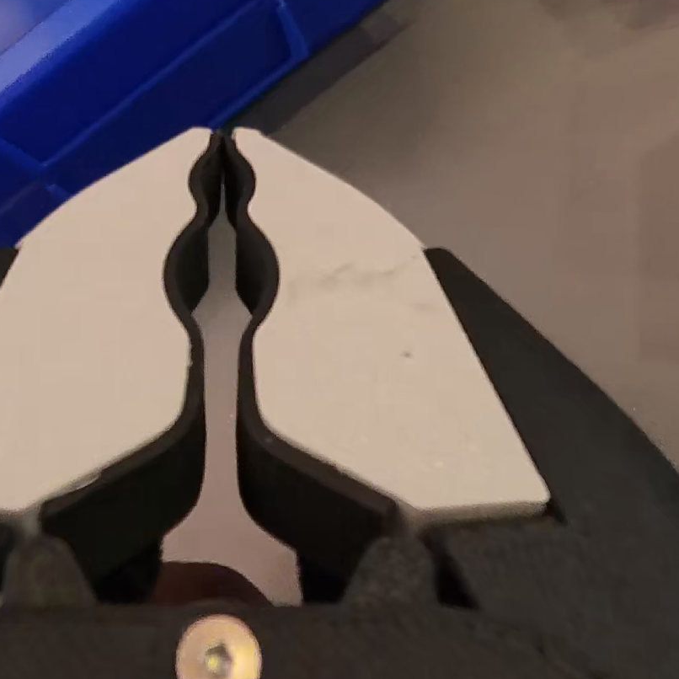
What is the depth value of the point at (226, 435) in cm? 18.4 centimeters
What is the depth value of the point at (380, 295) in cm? 9.0 centimeters
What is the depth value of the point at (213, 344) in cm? 19.2 centimeters
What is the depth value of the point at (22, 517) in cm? 6.3 centimeters
